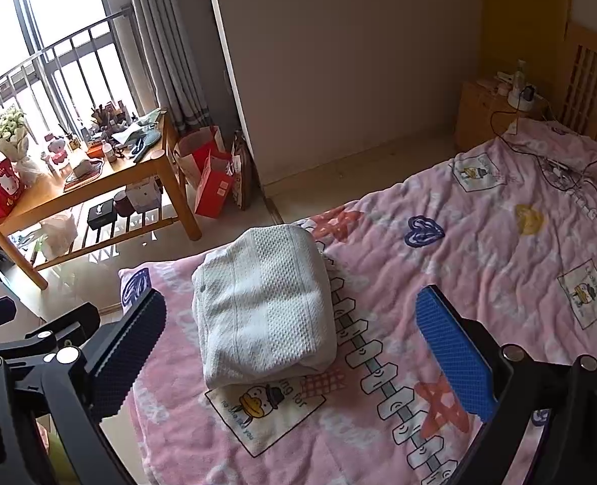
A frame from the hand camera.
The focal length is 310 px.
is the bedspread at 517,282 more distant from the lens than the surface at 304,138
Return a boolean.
False
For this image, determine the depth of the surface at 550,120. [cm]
The surface at 550,120 sits about 112.8 cm away.
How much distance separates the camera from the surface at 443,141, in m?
That's 1.802 m.
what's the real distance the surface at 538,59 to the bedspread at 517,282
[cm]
Approximately 135.8 cm.
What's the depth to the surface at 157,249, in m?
About 1.577 m.
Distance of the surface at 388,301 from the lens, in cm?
The surface at 388,301 sits about 69.5 cm away.
